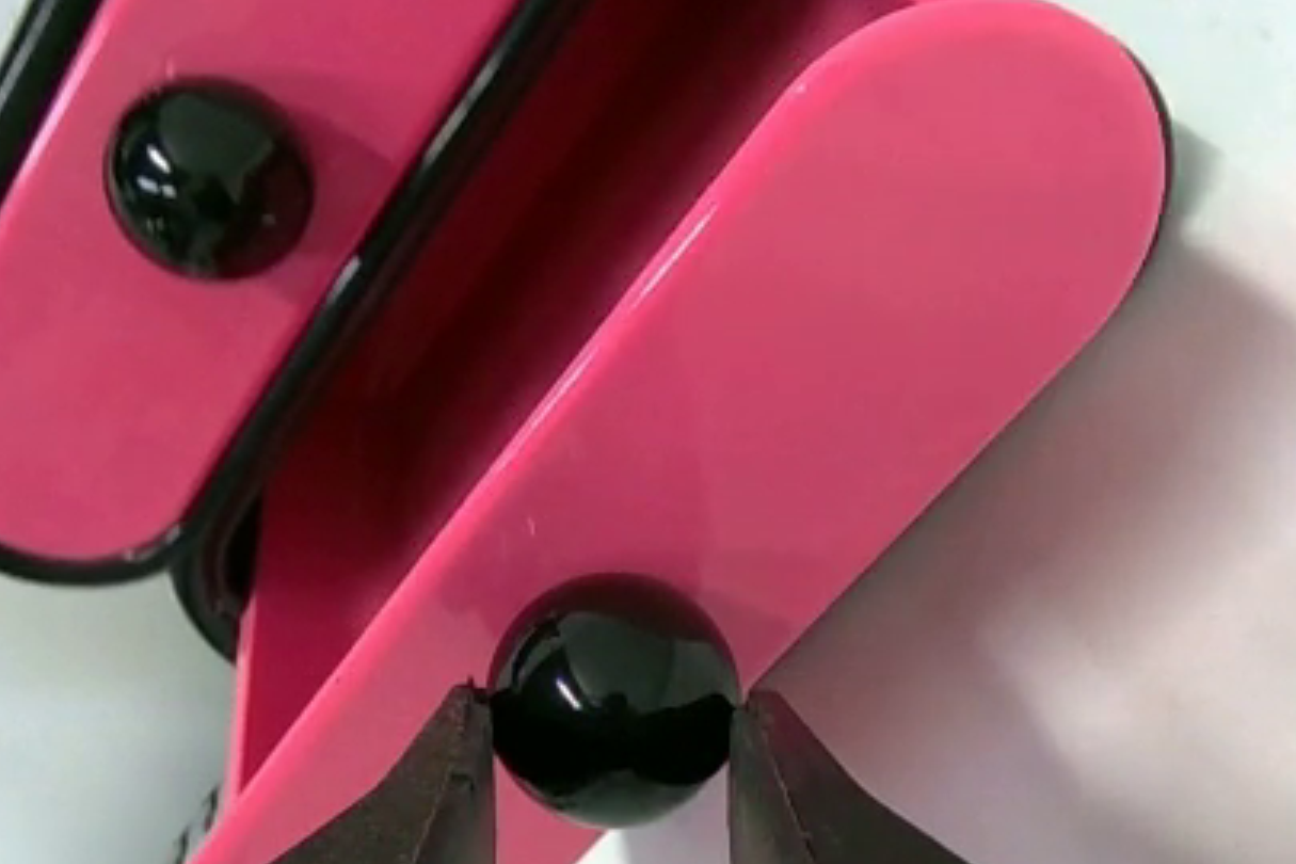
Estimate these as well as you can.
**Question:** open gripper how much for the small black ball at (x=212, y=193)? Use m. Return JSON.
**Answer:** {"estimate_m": 0.028}

